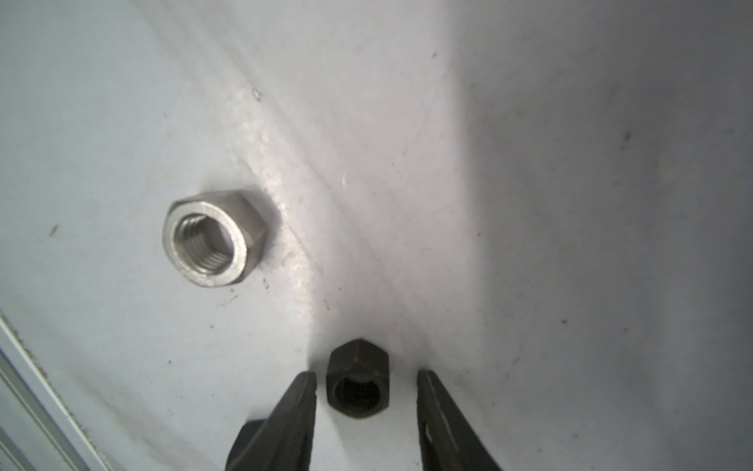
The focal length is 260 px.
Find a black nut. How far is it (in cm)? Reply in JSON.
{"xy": [359, 362], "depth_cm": 8.2}
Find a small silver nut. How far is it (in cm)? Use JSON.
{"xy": [220, 239], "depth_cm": 8.3}
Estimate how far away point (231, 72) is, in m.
0.070
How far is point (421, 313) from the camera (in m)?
0.087
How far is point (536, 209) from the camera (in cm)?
7.5
